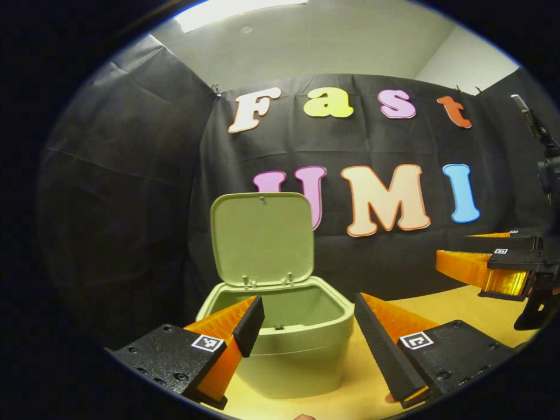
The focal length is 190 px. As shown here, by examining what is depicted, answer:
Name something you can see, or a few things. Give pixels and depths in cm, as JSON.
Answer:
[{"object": "bin", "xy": [287, 345], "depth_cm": 16.3}]

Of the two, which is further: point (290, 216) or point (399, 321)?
point (290, 216)

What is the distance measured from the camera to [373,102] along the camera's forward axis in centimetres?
65.7

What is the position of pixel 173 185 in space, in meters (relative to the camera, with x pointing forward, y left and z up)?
(0.694, 0.456, 0.117)

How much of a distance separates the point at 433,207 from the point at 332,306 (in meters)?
0.621

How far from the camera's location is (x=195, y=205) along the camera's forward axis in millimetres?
831

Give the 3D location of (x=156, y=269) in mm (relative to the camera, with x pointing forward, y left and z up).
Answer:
(567, 488, -250)

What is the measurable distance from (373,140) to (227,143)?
0.675m

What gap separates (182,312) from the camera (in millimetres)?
652

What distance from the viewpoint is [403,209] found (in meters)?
0.593

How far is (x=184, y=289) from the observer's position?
735mm

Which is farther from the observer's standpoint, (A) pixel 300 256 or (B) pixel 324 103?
(B) pixel 324 103

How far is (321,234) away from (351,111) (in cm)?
63.5

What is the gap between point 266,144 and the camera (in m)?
0.782

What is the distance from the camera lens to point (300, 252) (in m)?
0.359

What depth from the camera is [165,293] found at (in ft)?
1.924

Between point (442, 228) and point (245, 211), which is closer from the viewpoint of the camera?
point (245, 211)

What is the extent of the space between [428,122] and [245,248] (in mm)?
932
